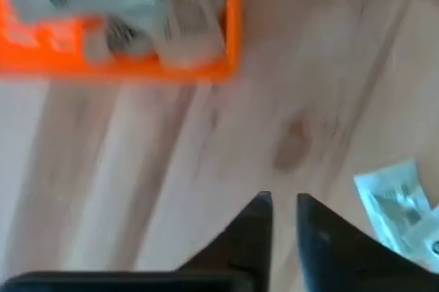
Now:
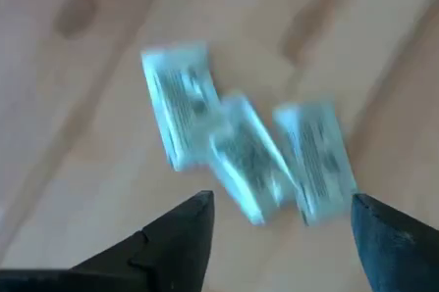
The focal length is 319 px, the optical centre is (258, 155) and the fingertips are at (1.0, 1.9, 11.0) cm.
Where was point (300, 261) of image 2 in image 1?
out of view
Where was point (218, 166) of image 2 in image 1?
[435, 262]
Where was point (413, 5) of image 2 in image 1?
out of view
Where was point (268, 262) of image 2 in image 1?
out of view
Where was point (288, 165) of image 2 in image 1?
out of view
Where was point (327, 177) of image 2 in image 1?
out of view
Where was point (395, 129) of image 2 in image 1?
out of view
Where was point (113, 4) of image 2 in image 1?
[320, 135]
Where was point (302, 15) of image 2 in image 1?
out of view
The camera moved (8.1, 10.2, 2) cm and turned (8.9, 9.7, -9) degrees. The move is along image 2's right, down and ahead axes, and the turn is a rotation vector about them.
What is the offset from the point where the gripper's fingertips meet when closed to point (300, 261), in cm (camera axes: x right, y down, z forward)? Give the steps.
Match in image 1: out of view, so can't triangulate
Depth ≈ 17.5 cm
Right of the camera = (x - centre x) × depth / focal length = (300 - 258) × 17.5 / 319 = 2.3 cm
Down from the camera = (y - centre y) × depth / focal length = (261 - 155) × 17.5 / 319 = 5.8 cm
From the fingertips = (right, down, depth) - fingertips = (2.3, 5.8, 17.5) - (1.0, 1.9, 11.0) = (1.3, 3.9, 6.5) cm
Is that point where the fingertips would close? no
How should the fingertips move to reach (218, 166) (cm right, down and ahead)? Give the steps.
Match in image 1: (435, 262)
Lens distortion: small
Without the rotation = (435, 262) rotated by (-8.9, -9.7, 9) degrees = (358, 333)
Parallax in y = 333 - 166 = 167 px
Pixels from centre = 333 - 155 = 178 px
Depth = (focal length × move down - pixels from centre × move ahead) / parallax = (319 × 10.2 - 178 × 2) / 167 = (3253.8 - 356) / 167 = 2897.8 / 167 = 17.4 cm
Right of the camera = (x - centre x) × depth / focal length = (218 - 258) × 17.4 / 319 = -2.2 cm
Down from the camera = (y - centre y) × depth / focal length = (166 - 155) × 17.4 / 319 = 0.6 cm
From the fingertips = (right, down, depth) - fingertips = (-2.2, 0.6, 17.4) - (1.0, 1.9, 11.0) = (-3.2, -1.3, 6.4) cm
Is that point where the fingertips would close? no
